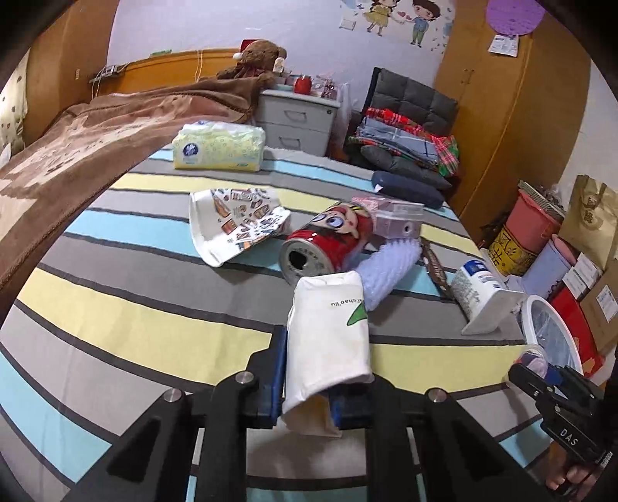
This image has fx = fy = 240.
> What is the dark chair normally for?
Sitting on
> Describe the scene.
A gripper holds a crumpled white item above a bed in a bedroom. Several bits of clutter, including a red can and crumpled packaging, lie on the bedding. Behind are a nightstand, a dark chair with folded fabric and wooden furniture, with bins and bags to the right.
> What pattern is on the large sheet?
Multicoloured stripes
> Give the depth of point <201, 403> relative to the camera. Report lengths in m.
Somewhere near 0.064 metres.
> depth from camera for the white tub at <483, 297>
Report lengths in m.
Depth: 0.170 metres.
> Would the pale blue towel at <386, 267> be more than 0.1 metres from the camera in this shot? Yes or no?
Yes.
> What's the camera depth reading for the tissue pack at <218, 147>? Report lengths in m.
Maybe 0.278 metres.
